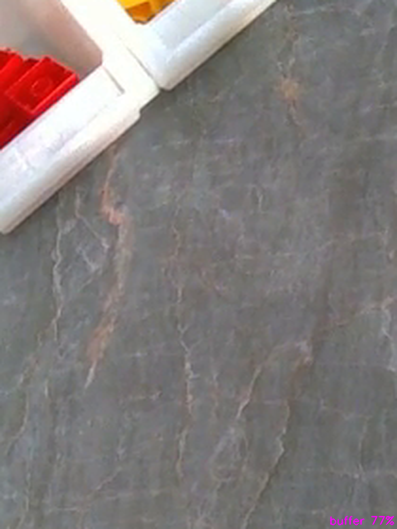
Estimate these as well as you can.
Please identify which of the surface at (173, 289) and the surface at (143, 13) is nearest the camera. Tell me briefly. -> The surface at (173, 289), by the look of it.
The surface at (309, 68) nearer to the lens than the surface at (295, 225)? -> nope
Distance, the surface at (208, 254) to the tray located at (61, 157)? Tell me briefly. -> 0.095 m
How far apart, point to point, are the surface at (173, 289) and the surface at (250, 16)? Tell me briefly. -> Approximately 0.176 m.
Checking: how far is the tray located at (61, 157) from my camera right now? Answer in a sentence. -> Its depth is about 0.391 m.
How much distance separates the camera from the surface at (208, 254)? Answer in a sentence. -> It's about 0.357 m away.
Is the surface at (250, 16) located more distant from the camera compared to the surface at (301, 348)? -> yep
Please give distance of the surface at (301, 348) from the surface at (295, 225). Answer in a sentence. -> They're about 0.066 m apart.
